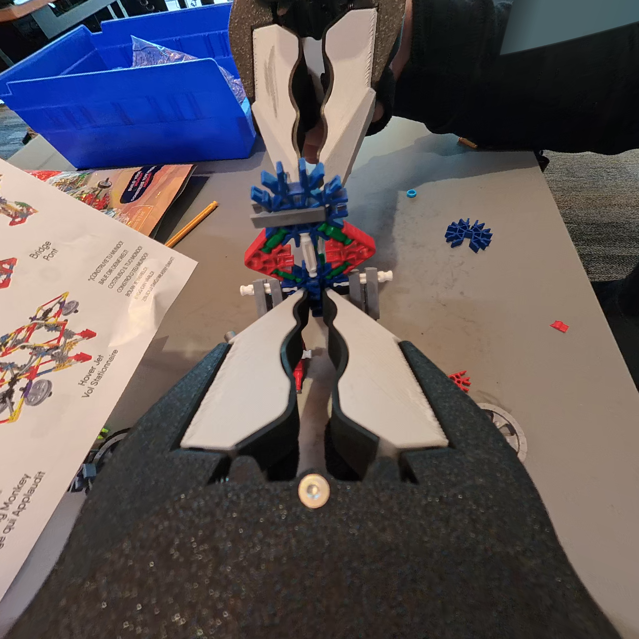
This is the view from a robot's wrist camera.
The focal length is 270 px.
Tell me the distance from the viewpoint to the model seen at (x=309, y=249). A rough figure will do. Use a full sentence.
Relative to the camera, the model seen at (x=309, y=249) sits at a depth of 12 cm.

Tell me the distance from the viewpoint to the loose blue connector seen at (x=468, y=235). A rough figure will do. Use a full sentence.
Relative to the camera, the loose blue connector seen at (x=468, y=235) sits at a depth of 24 cm.

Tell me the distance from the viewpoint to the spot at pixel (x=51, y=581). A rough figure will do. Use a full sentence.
Relative to the camera, the spot at pixel (x=51, y=581) sits at a depth of 4 cm.

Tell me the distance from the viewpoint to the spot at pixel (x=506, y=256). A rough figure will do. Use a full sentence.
Relative to the camera, the spot at pixel (x=506, y=256) sits at a depth of 23 cm.

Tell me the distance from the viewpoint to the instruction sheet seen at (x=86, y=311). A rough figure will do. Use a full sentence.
Relative to the camera, the instruction sheet seen at (x=86, y=311) sits at a depth of 12 cm.

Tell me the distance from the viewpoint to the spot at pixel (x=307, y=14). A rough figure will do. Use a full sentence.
Relative to the camera, the spot at pixel (x=307, y=14) sits at a depth of 14 cm.

